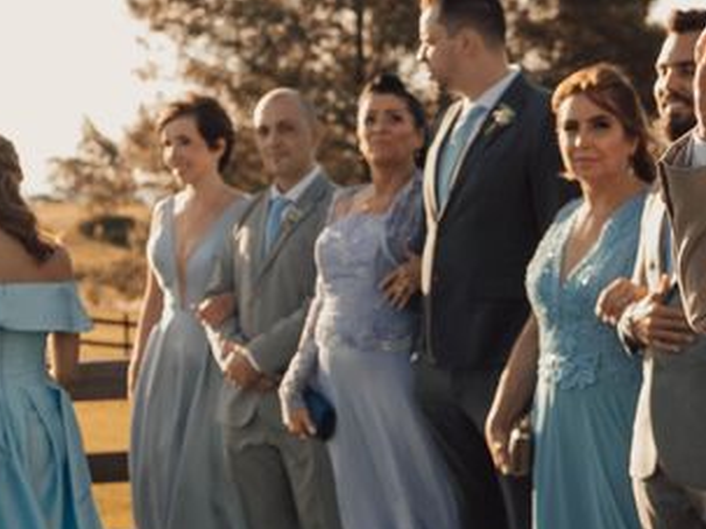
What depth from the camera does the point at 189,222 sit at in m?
6.56

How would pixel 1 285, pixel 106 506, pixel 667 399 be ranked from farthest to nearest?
pixel 106 506
pixel 1 285
pixel 667 399

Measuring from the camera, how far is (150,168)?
24.3 m

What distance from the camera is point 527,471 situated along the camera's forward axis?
188 inches

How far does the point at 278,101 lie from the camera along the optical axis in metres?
6.31

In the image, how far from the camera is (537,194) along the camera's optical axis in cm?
497

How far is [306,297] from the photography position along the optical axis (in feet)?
20.3

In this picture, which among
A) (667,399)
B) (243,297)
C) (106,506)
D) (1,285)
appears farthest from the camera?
(106,506)

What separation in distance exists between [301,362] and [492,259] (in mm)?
932

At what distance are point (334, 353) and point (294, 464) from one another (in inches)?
25.1

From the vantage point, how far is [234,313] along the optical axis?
20.9 feet

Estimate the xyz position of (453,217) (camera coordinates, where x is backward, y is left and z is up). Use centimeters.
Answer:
(-503, -23, 11)

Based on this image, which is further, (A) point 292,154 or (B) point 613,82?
(A) point 292,154

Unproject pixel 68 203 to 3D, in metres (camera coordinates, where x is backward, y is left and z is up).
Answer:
(-24.97, 3.22, 0.69)

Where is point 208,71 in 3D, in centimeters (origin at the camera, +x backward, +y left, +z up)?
(-2468, 162, 217)

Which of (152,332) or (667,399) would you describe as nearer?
(667,399)

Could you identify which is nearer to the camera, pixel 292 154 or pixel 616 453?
pixel 616 453

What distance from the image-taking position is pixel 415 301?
552 centimetres

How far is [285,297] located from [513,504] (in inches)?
54.0

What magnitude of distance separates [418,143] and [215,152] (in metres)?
1.07

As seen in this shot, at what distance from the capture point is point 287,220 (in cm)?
618

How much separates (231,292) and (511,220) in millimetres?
1560

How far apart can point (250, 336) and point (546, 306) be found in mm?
1877
